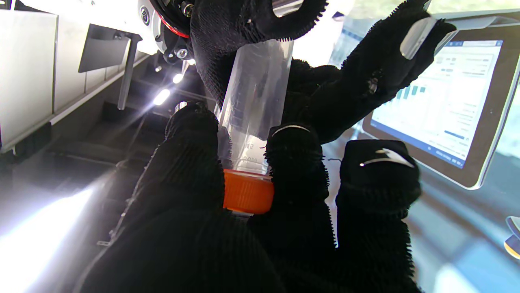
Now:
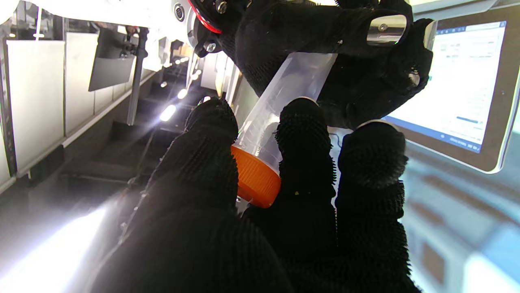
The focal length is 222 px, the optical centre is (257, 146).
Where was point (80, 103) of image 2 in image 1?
[71, 80]
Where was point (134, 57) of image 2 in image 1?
[128, 39]
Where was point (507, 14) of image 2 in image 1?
[504, 34]
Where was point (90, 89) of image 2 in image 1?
[80, 70]
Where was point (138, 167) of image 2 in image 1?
[128, 151]
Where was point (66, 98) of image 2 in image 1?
[56, 73]
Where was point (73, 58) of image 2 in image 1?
[65, 33]
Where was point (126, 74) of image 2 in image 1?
[119, 56]
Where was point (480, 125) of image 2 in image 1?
[466, 141]
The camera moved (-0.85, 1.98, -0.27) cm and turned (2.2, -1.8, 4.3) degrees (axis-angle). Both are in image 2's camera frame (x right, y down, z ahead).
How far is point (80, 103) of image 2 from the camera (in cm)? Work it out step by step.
Same point in image 1: (71, 80)
Lens distortion: small
With the camera's turn undone = (71, 80) rotated by (-2.2, 1.8, -4.3) degrees = (80, 104)
Shift in y = 104 - 103 = 1 px, too small to triangulate
Estimated depth ≈ 347.2 cm
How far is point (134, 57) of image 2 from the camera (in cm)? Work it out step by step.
Same point in image 1: (128, 39)
Lens distortion: small
With the camera's turn undone = (128, 39) rotated by (-2.2, 1.8, -4.3) degrees = (132, 60)
Shift in y = 60 - 57 = 3 px, too small to triangulate
Estimated depth ≈ 120.8 cm
